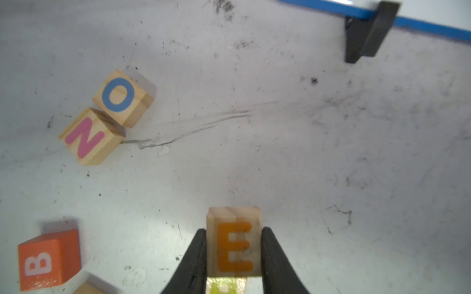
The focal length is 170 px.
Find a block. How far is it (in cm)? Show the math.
Location: (233, 224)
Edges: (206, 241), (260, 241)
Size in pixels = 260 - 206 = 54 px
True size ~ 2.7 cm
Depth = focal length * true size / size in pixels = 170 * 2.7 / 54 = 8.5 cm
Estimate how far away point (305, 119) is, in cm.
14.0
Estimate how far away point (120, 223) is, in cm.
12.9
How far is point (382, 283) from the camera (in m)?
0.132
